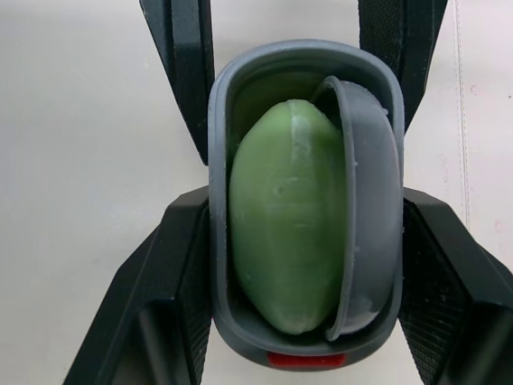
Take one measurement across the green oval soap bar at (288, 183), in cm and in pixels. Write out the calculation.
Real span ≈ 4.5 cm
Opposite edges: (288, 100), (288, 333)
Apparent span = 333 - 100 = 233 px
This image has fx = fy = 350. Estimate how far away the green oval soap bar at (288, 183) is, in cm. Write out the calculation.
Distance = focal length · real span / apparent span = 350 · 4.5 / 233 = 6.8 cm
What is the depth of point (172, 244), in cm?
6.4
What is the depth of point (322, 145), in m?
0.064
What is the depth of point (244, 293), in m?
0.073
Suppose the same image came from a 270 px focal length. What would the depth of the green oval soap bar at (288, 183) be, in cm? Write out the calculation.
Distance = focal length · real span / apparent span = 270 · 4.5 / 233 = 5.2 cm
